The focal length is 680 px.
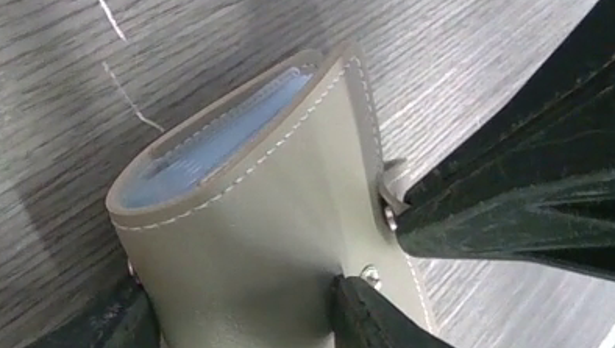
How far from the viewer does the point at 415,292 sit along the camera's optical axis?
178mm

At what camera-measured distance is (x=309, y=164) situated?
0.14m

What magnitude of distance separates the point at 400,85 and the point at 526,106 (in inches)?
3.08

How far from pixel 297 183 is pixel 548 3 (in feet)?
0.57

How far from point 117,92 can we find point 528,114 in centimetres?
8.0

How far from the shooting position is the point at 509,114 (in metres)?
0.13

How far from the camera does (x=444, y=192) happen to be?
145mm

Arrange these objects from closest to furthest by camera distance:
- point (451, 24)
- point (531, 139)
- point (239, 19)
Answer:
1. point (531, 139)
2. point (239, 19)
3. point (451, 24)

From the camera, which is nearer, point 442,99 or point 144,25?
point 144,25

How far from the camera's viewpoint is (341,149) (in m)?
0.14

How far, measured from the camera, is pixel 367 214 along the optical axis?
6.11 inches

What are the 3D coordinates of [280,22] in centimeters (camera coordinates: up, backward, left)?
(3.6, -16.5, 0.7)

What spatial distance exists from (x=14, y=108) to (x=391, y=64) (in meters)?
0.11

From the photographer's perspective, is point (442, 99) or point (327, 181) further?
point (442, 99)

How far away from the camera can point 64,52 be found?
12.6 centimetres

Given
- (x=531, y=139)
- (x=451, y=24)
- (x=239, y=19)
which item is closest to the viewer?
(x=531, y=139)

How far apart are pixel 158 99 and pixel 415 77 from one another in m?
0.09

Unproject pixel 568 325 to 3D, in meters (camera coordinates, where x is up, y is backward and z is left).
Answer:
(-0.074, -0.335, -0.127)

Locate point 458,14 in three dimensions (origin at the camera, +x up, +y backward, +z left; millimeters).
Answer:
(50, -220, -47)

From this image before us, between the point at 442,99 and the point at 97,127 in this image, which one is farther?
the point at 442,99

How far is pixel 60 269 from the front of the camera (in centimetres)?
13.2

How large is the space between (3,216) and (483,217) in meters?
0.09

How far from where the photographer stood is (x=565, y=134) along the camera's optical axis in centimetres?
11.7
